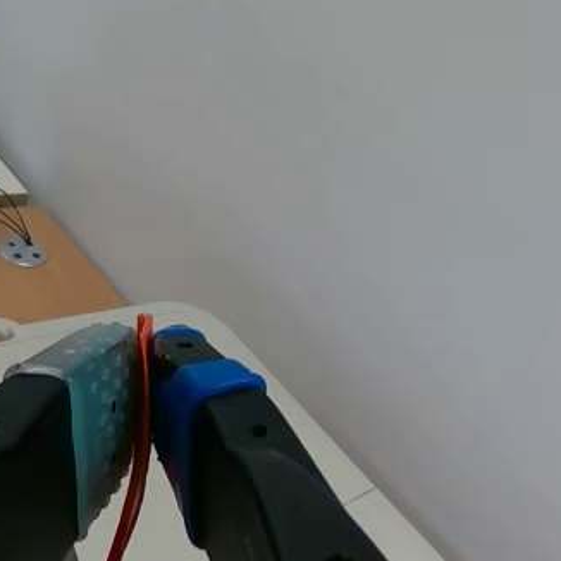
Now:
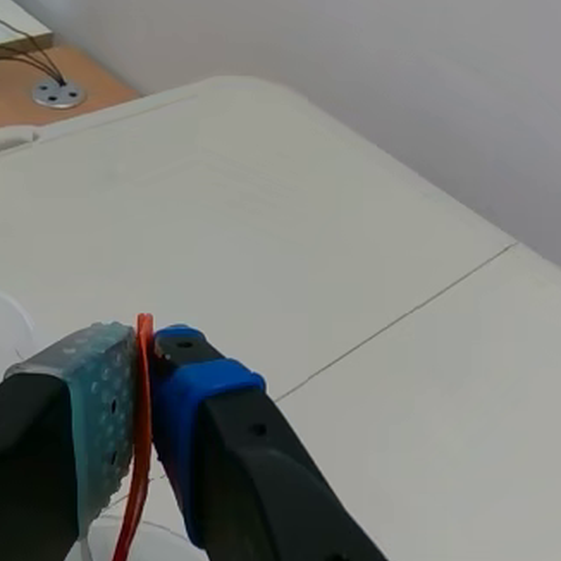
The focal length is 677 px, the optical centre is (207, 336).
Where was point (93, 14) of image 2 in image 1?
[69, 191]
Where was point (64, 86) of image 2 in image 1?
[30, 246]
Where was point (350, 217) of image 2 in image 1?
hidden
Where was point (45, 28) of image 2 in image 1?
[22, 188]
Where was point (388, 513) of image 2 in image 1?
out of view
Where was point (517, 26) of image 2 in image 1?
[400, 311]
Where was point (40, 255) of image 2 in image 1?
hidden
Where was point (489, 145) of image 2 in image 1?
[371, 390]
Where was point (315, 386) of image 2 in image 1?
out of view
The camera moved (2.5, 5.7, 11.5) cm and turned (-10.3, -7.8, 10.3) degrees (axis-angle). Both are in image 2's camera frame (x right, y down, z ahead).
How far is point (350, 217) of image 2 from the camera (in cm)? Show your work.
In image 1: hidden, so can't triangulate
Estimated depth: about 46.4 cm
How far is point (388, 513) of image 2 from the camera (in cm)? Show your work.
In image 1: out of view, so can't triangulate
Estimated depth: about 31.7 cm
